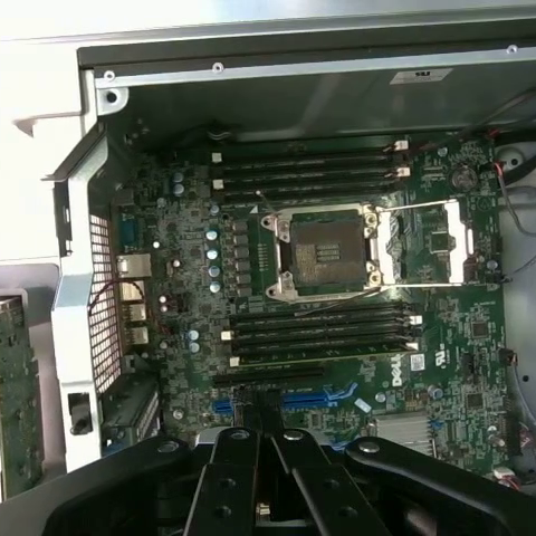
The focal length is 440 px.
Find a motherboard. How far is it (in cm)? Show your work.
Pixel: (321, 273)
Endpoints: (301, 141), (319, 433)
Apparent size = √((319 − 301)² + (433 − 141)²) = 293 px
True size ≈ 23.5 cm
Depth = focal length × true size / apparent size = 440 × 23.5 / 293 = 35.3 cm
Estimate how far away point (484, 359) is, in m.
0.358
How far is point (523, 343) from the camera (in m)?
0.370
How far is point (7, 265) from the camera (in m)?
0.367
